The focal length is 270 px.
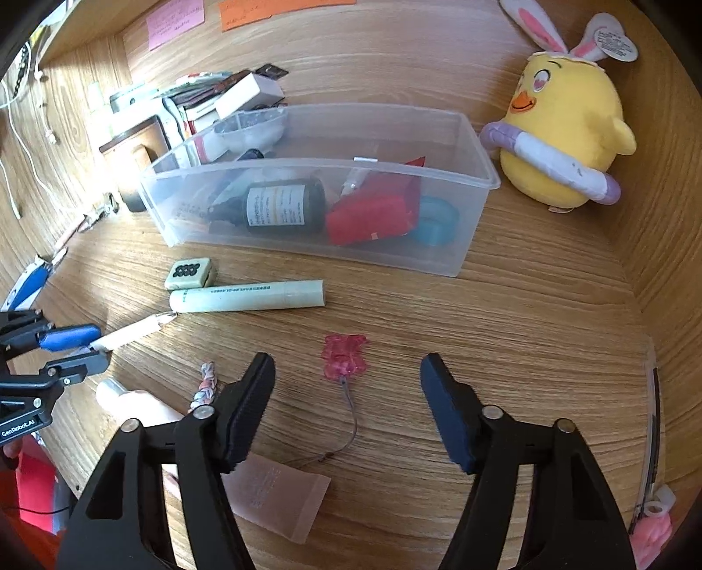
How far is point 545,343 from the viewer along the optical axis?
0.131 meters

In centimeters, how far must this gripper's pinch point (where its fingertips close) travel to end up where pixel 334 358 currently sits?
1.0

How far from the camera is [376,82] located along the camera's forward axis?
27.9 centimetres

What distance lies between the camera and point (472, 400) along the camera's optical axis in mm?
78

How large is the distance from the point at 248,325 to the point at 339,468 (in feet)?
0.316

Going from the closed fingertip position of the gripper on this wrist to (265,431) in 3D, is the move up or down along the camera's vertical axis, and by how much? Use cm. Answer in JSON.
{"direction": "down", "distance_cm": 3.1}

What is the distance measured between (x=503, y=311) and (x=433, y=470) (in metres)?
0.104

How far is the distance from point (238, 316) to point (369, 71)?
0.338 meters

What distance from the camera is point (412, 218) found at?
0.141m

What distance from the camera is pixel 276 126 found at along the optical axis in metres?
0.258

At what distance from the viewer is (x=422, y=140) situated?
234 mm

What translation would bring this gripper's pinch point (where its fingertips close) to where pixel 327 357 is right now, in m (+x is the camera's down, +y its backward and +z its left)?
(-0.002, -0.007, 0.011)

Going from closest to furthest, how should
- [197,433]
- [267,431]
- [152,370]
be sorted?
[197,433]
[267,431]
[152,370]

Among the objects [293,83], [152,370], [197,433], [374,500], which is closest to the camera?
[197,433]

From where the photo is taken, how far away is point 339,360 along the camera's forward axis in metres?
0.135

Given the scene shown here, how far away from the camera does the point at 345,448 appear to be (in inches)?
4.25

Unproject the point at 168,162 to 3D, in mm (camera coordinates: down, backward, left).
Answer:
(-115, -183, 159)

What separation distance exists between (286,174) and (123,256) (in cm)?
22.6

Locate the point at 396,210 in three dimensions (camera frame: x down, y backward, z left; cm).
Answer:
(-4.3, -14.0, -2.7)

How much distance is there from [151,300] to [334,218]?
15.8 centimetres

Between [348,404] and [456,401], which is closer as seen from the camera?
[456,401]

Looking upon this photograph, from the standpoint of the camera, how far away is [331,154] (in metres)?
0.272

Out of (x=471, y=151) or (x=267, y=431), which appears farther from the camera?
(x=471, y=151)

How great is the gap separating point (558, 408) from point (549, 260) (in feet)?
0.404

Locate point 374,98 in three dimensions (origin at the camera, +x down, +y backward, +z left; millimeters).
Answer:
(-260, -299, -37)

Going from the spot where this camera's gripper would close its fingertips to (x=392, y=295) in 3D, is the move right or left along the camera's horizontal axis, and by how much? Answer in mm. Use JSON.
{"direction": "right", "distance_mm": 26}

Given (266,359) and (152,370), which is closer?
(266,359)
